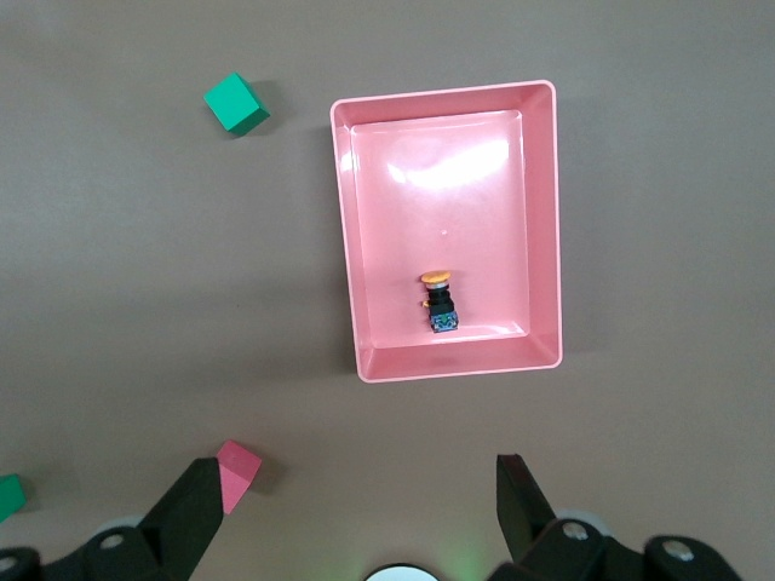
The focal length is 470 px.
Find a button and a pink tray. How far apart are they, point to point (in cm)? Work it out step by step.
Button: at (441, 300), depth ~ 60.9 cm
Pink tray: at (543, 218), depth ~ 56.0 cm
Gap in the image plane ~ 15.3 cm
Depth gap = 60.9 - 56.0 = 4.9 cm
Straight-line distance = sqrt(gap in the image plane**2 + depth gap**2) = sqrt(15.3**2 + 4.9**2) = 16.1 cm
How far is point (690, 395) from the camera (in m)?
0.657
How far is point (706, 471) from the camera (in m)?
0.679
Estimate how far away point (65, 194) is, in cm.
62.0
